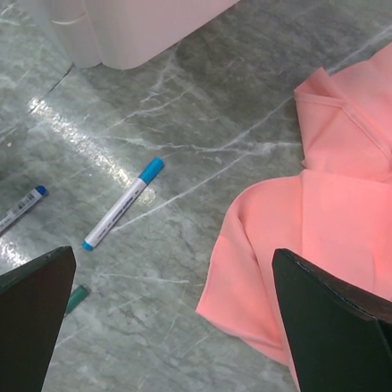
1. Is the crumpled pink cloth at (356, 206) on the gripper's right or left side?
Right
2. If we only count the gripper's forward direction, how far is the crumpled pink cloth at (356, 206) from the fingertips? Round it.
Approx. 6 inches
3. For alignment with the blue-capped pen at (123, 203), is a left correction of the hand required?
Yes
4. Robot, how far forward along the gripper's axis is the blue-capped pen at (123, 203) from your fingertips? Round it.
Approx. 6 inches
